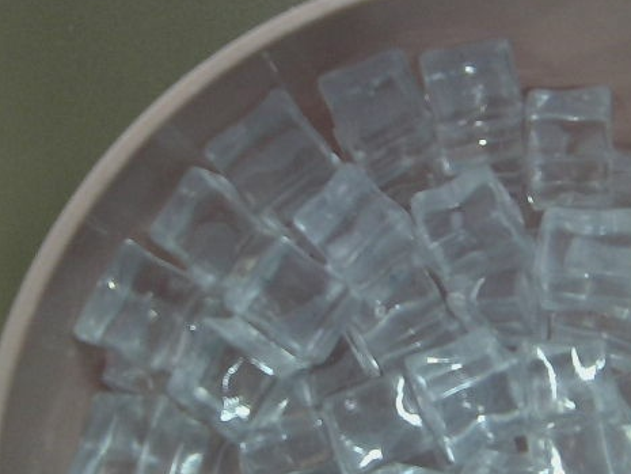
Operator: Is the camera closer to the surface at 16,409 than to the surface at 285,379? Return JSON.
Robot: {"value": true}
Operator: For this image, determine the depth of the surface at 83,239. Measure in centimeters. Return JSON.
Robot: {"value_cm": 12.7}
Operator: between the surface at 424,277 and the surface at 402,16 which is further from camera
Return JSON.
Robot: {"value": "surface at 424,277"}
Operator: The surface at 372,121 — depth (centimeters)? Return JSON.
Robot: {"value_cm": 14.3}
Operator: From the camera, how far is the surface at 345,304 (centimeters)? Return JSON.
Robot: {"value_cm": 15.0}
Operator: Measure the straight-line distance from the surface at 16,409 to the surface at 402,16. Measure in centimeters. Return JSON.
Robot: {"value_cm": 11.1}
